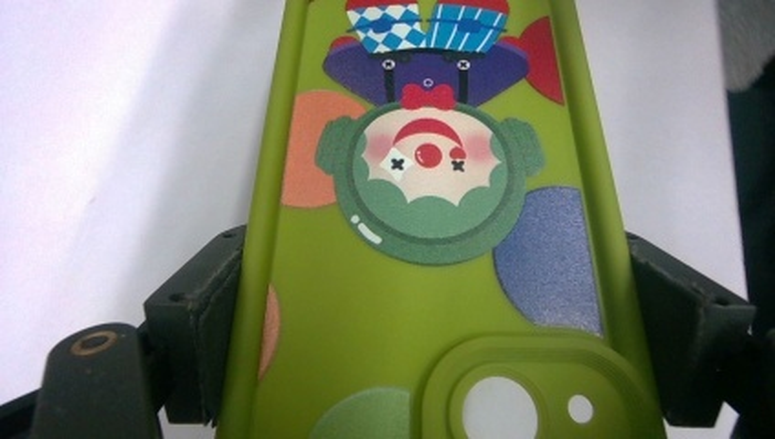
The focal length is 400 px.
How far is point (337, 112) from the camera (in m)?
0.083
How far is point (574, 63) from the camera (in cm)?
8.4
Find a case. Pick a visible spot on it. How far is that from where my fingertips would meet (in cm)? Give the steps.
Where the fingertips would meet: at (421, 246), depth ≈ 11.4 cm
Case: at (421, 275), depth ≈ 7.1 cm
Forward = object depth − fingertip depth = 7.1 − 11.4 = -4.3 cm
Right of the fingertips ≈ -0.4 cm
Down from the fingertips ≈ 0.2 cm
Distance = √(forward² + right² + down²) = √((-4.3)² + (-0.4)² + 0.2²) = 4.3 cm
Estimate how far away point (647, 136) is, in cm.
17.3
